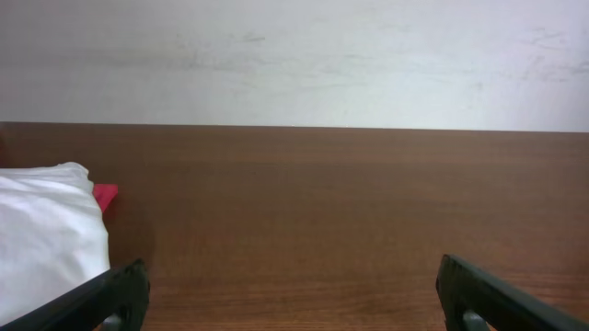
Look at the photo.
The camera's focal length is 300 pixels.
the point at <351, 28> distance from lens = 54.9 centimeters
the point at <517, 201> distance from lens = 43.2 centimeters
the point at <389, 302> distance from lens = 27.8 centimeters
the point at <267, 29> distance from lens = 54.4 centimeters
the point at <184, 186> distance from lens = 43.2 centimeters
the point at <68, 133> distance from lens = 56.3 centimeters
